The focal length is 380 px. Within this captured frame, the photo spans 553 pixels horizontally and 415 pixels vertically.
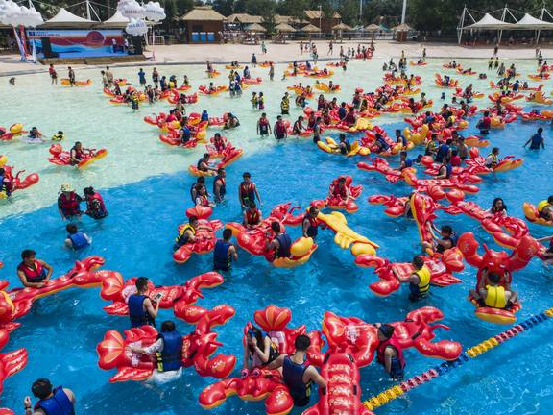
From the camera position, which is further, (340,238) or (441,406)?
(340,238)

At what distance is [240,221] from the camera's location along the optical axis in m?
10.9

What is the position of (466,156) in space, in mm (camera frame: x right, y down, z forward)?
(7141, -1935, 13755)

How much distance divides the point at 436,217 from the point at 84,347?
8289 mm

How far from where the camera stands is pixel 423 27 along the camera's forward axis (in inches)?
2302

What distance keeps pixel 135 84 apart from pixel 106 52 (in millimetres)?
13002

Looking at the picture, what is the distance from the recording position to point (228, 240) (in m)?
8.23

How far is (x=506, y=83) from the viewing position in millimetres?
25304

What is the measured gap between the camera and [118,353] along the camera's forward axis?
577 centimetres

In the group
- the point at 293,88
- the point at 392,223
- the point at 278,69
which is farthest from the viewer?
the point at 278,69

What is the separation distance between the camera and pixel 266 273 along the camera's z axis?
8.40 metres

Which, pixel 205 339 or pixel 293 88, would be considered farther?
pixel 293 88

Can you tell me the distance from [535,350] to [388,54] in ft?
154

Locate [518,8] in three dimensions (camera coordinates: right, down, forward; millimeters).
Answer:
(36700, -30186, 54767)

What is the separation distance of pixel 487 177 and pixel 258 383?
1181 cm

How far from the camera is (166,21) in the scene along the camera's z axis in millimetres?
56946

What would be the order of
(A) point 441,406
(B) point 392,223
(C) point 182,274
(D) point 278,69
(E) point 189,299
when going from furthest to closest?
1. (D) point 278,69
2. (B) point 392,223
3. (C) point 182,274
4. (E) point 189,299
5. (A) point 441,406

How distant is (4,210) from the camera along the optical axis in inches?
460

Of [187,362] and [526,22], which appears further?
[526,22]

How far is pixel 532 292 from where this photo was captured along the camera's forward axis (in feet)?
24.5

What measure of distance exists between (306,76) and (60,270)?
93.0ft

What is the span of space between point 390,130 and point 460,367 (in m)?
15.2

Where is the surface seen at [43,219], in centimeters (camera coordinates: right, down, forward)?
(-657, 34, 1117)
